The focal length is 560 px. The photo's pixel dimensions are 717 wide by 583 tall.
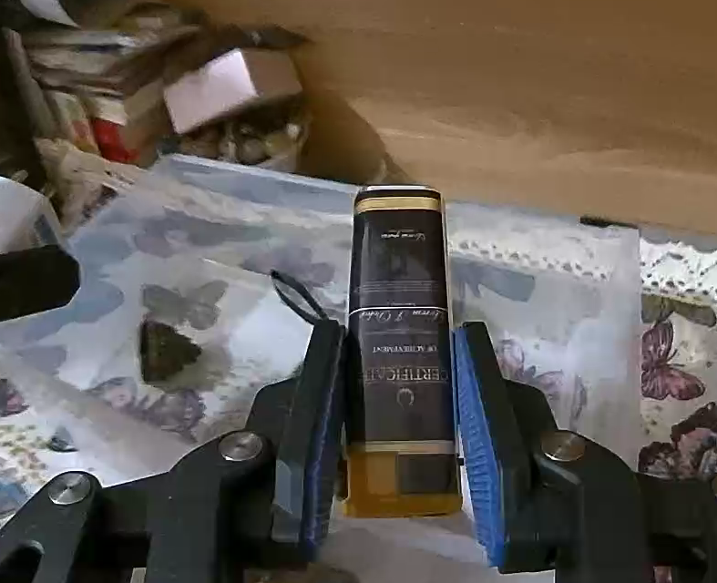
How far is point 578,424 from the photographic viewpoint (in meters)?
0.247

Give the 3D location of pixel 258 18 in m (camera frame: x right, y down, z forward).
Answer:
(-0.077, -0.199, 0.377)

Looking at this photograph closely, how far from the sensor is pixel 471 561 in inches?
8.03

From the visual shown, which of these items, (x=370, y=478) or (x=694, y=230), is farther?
(x=694, y=230)

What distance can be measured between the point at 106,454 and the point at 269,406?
190mm

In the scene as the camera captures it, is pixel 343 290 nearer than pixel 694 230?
Yes

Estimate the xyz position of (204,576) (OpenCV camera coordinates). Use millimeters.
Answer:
(-19, 35, 61)

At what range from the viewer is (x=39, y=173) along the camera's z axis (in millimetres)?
363

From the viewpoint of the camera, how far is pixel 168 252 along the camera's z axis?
354mm

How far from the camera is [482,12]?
31.9 centimetres

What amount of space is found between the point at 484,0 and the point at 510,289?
181 mm

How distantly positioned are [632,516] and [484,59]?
1.093ft

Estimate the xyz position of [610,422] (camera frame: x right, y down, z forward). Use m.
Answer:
(0.118, 0.066, 0.246)

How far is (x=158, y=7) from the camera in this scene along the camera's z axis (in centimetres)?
37.6

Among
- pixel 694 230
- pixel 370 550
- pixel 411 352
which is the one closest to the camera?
pixel 411 352

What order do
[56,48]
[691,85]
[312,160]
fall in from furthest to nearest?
[312,160] → [56,48] → [691,85]

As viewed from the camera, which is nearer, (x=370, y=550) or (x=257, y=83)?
(x=370, y=550)

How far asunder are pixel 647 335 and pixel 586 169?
0.455 feet

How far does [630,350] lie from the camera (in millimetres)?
275

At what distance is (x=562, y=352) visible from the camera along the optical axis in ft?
0.920

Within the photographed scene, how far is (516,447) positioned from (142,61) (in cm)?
35.0

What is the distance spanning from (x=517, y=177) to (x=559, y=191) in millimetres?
33

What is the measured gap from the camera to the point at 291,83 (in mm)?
383
